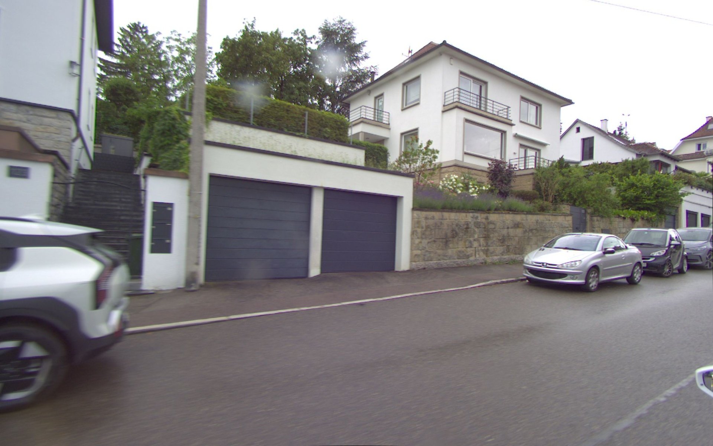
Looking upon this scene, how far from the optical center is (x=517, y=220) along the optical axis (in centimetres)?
1459

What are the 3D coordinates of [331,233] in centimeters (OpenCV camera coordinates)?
(-77, 21, 1037)

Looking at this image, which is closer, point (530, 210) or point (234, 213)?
point (234, 213)

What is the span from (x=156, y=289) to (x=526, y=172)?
19834 millimetres

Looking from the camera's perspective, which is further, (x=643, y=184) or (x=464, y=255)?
(x=643, y=184)

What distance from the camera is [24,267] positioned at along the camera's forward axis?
3091mm

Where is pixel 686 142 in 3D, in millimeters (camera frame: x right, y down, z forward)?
(46871, -11466, 52321)

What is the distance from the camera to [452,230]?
41.1ft

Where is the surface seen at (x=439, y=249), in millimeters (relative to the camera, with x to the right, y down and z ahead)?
(2674, 778, 12143)

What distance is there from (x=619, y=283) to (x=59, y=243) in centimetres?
1140

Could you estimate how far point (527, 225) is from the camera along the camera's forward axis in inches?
588

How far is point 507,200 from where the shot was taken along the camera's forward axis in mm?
14739

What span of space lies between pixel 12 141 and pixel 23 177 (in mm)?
706

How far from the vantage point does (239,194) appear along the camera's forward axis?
29.0 ft

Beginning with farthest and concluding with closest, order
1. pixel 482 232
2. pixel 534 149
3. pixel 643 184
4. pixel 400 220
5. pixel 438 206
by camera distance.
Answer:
pixel 534 149 → pixel 643 184 → pixel 482 232 → pixel 438 206 → pixel 400 220

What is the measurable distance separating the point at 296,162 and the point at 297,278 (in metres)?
2.83

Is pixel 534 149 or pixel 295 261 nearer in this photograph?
pixel 295 261

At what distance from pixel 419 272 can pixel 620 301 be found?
187 inches

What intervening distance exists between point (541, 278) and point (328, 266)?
560 centimetres

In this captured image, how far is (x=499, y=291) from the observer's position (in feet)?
27.1

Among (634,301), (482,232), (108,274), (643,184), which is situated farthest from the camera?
(643,184)

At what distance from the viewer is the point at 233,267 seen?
8.80 m

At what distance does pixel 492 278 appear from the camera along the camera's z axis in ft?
31.5
